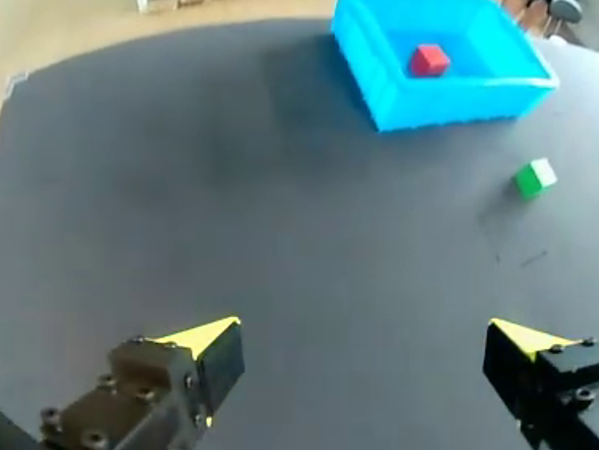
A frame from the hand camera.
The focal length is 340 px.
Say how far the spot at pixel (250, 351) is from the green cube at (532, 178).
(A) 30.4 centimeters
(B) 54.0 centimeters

(A) 30.4 centimeters

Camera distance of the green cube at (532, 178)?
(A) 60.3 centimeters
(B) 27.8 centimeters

(B) 27.8 centimeters

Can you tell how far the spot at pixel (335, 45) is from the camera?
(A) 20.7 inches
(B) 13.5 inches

(B) 13.5 inches

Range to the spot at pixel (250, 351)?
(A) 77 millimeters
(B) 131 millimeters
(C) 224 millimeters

(C) 224 millimeters

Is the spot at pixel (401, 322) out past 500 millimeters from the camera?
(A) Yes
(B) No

(B) No

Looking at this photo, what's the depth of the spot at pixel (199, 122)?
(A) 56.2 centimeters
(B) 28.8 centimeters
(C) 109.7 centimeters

(B) 28.8 centimeters

